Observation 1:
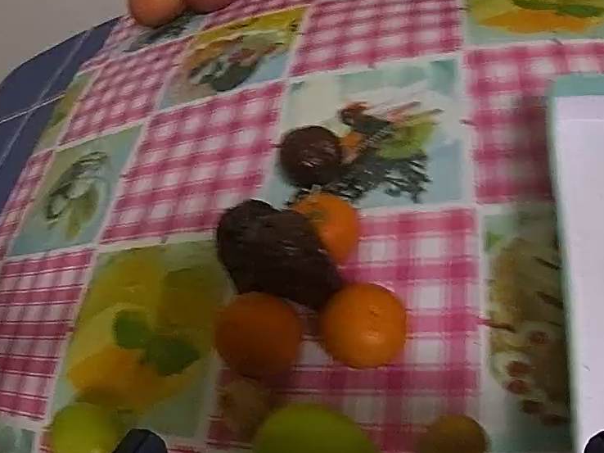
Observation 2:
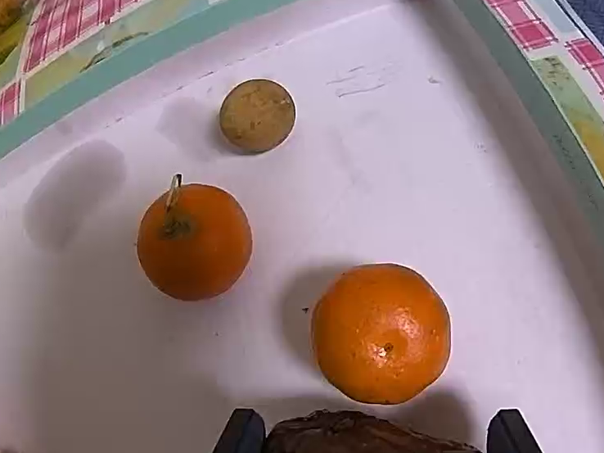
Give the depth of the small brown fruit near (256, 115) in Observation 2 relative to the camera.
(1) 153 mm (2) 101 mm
(1) 153 mm
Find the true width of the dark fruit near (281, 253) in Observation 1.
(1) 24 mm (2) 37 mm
(2) 37 mm
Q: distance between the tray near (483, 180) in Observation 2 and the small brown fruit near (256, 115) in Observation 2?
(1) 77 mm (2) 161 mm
(1) 77 mm
